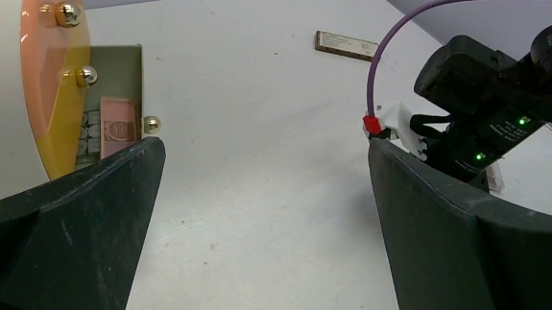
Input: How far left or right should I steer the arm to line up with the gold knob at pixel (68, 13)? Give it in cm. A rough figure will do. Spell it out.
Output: seventeen centimetres to the left
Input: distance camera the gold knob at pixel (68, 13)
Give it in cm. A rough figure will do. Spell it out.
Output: thirty-two centimetres
